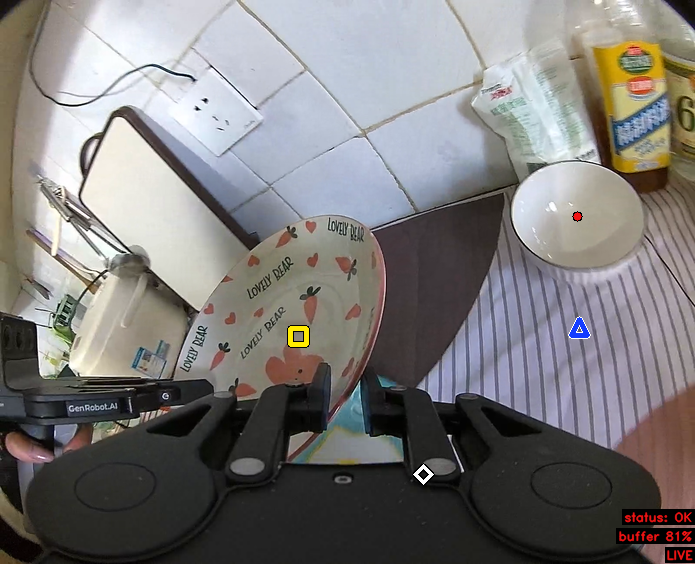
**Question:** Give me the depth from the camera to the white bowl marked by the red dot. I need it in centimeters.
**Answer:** The camera is 22.3cm from the white bowl marked by the red dot.

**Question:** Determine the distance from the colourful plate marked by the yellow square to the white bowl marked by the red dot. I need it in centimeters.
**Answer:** 25.6cm or so.

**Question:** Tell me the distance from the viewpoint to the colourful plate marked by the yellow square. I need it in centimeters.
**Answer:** I'd estimate 20.4cm.

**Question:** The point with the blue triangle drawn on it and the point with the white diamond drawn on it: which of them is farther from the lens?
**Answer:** I'd go with the point with the blue triangle drawn on it.

